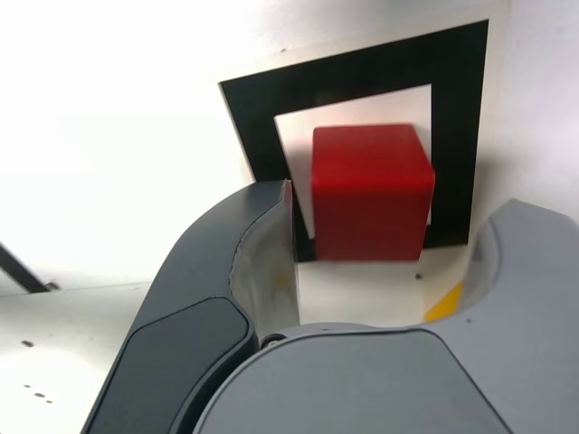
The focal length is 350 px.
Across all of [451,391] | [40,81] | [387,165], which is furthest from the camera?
[40,81]

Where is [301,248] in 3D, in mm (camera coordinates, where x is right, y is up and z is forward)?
(8, -17, 194)

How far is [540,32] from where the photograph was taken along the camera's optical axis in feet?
0.387

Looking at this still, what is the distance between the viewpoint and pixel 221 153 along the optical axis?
15.9cm

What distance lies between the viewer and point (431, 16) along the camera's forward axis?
118mm

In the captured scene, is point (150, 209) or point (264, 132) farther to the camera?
point (150, 209)

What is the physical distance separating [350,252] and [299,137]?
2.11 inches

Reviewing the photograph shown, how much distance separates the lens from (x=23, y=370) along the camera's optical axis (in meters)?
0.334

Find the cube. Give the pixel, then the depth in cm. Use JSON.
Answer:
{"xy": [372, 192], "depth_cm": 11.7}

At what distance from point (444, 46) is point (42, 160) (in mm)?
185

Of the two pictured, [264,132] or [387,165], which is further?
[264,132]

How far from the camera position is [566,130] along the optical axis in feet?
0.455

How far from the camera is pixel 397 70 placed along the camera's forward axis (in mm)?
130

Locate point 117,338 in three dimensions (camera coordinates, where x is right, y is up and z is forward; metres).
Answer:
(-0.135, -0.096, 0.279)

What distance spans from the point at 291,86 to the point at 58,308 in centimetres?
23.9

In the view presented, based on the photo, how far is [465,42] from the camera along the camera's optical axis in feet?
0.400

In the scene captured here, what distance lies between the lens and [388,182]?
0.116 metres

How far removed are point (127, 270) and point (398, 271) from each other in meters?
0.165
